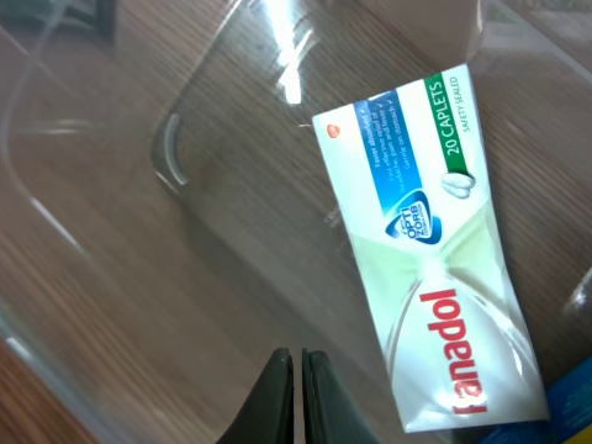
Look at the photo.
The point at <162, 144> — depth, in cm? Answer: 18.7 cm
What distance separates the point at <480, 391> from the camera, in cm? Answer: 13.3 cm
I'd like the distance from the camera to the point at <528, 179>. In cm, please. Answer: 14.8 cm
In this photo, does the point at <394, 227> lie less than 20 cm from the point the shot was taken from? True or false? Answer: True
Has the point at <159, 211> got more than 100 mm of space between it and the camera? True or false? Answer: True
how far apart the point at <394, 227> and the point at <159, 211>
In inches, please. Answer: 4.5 in
